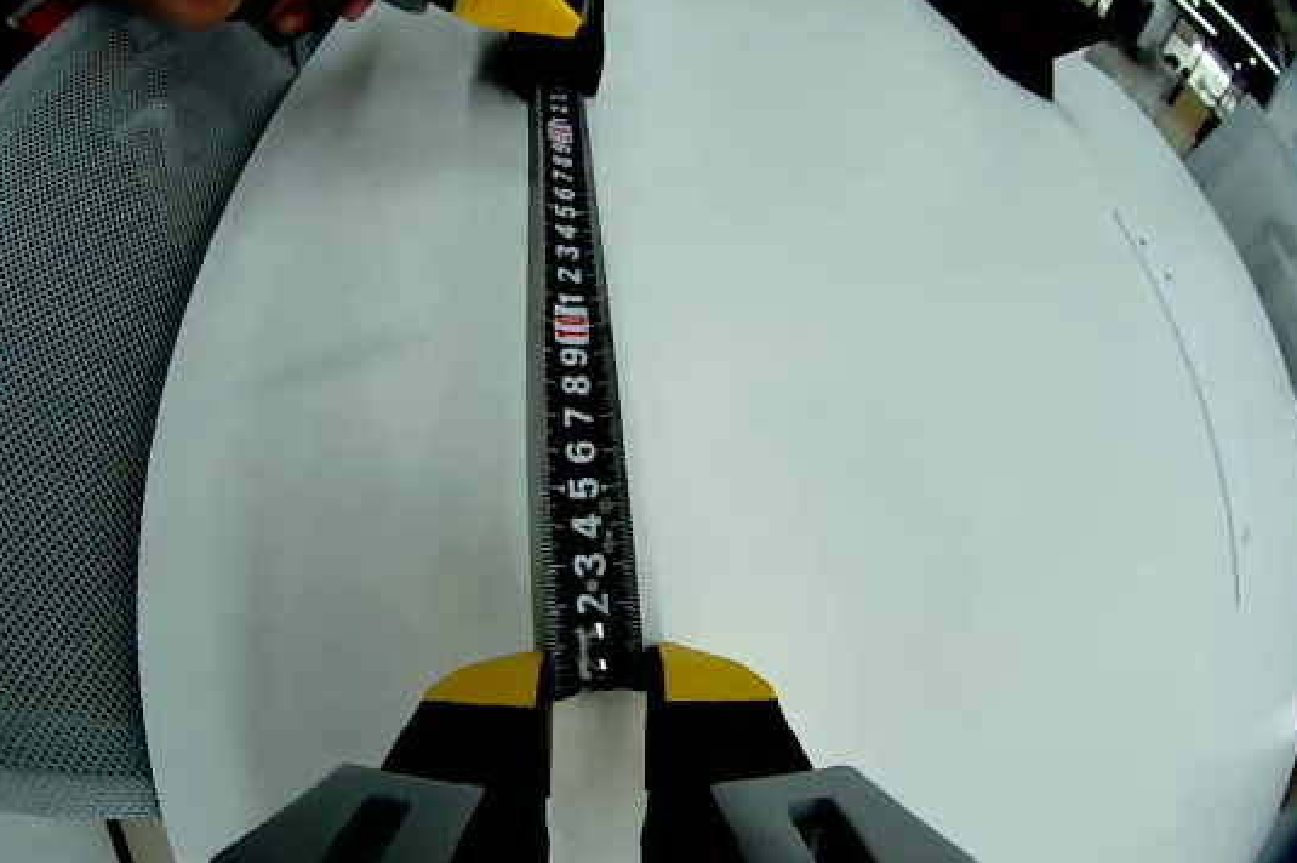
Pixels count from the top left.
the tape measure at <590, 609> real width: 2cm
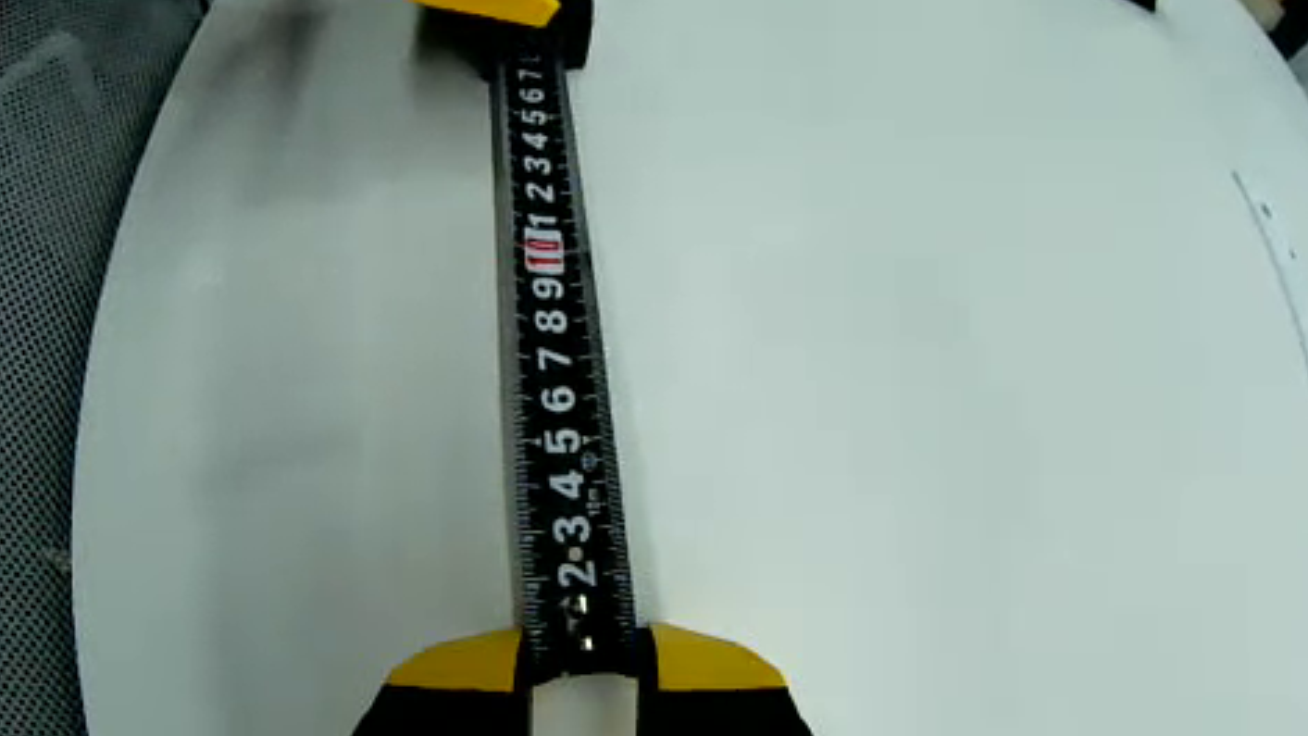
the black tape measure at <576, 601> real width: 2cm
